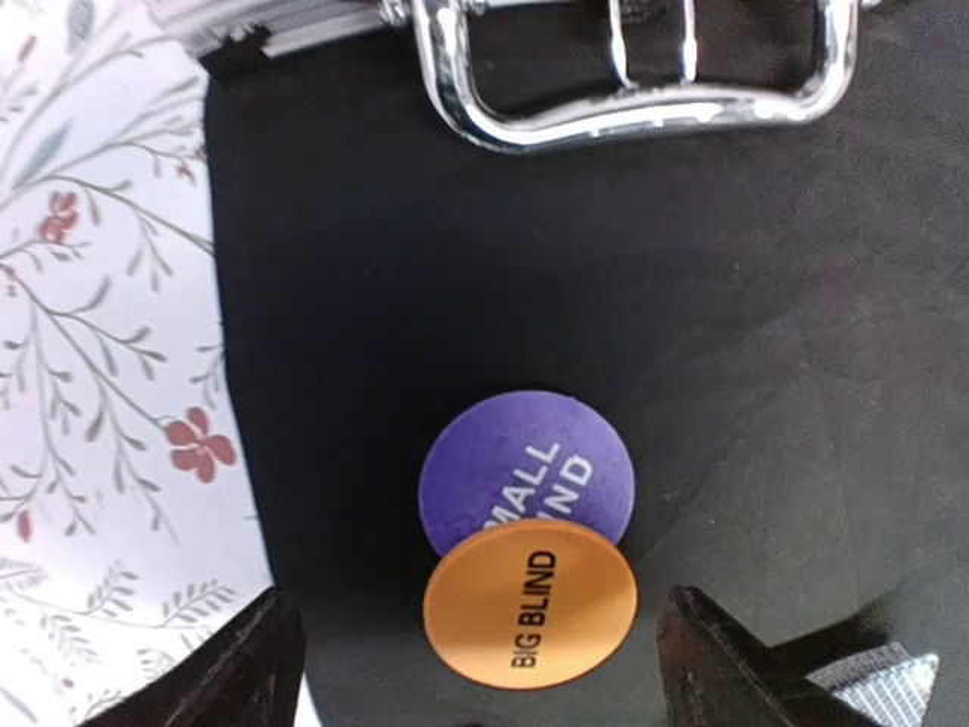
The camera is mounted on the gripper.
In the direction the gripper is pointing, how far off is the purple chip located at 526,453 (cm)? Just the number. 2.5
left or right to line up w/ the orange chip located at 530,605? right
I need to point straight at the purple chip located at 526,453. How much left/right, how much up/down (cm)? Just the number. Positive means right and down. [+0.9, -2.3]
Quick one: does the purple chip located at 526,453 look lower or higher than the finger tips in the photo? higher
